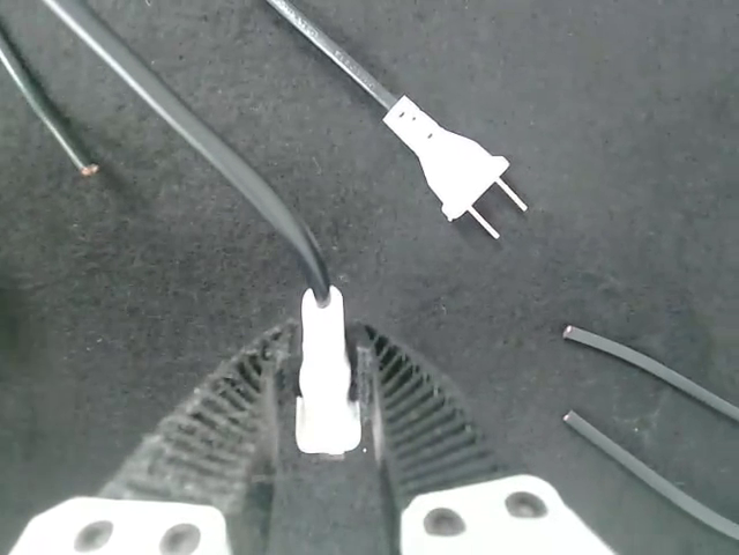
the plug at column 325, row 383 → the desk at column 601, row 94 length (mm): 128
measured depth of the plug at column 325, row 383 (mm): 115
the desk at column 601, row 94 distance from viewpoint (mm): 168
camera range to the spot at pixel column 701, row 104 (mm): 168
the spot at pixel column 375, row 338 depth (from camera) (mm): 121
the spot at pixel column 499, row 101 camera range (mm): 169
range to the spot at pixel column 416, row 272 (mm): 171
